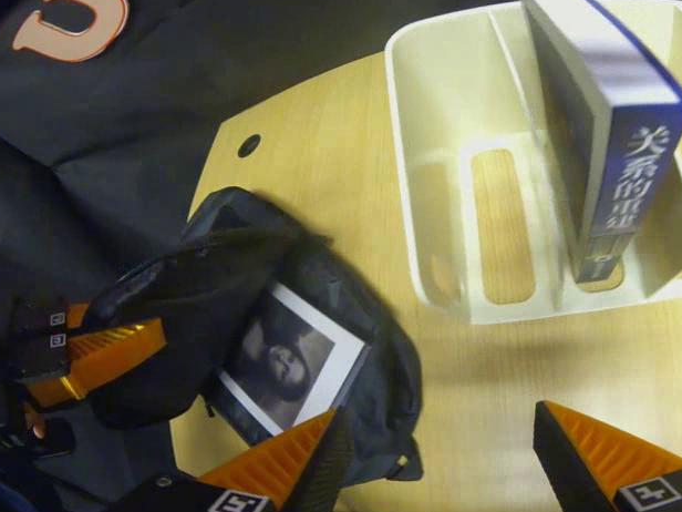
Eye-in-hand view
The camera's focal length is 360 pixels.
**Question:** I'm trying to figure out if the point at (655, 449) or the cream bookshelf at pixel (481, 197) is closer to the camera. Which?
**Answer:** the point at (655, 449)

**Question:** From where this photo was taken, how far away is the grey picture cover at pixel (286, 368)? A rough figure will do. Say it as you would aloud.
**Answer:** thirty-six centimetres

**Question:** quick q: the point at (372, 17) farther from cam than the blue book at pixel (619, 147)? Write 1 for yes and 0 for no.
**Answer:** 1

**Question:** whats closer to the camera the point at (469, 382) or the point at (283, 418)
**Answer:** the point at (469, 382)

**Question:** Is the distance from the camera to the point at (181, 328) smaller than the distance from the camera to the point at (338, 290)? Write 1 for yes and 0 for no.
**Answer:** 1

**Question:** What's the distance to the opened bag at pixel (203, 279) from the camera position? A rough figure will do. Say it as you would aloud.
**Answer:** twenty-seven centimetres

